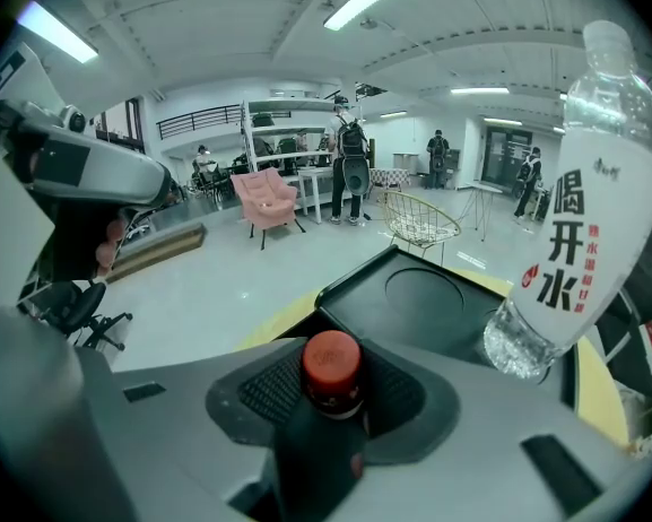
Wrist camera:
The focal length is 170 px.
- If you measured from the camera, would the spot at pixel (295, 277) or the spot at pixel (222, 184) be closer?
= spot at pixel (295, 277)
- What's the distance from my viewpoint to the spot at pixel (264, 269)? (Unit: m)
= 1.70
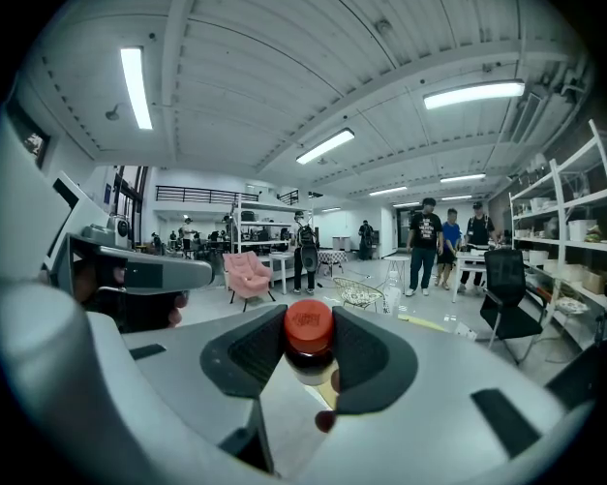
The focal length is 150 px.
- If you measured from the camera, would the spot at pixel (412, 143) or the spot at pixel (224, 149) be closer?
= spot at pixel (412, 143)
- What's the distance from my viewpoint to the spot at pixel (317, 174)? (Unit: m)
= 4.03
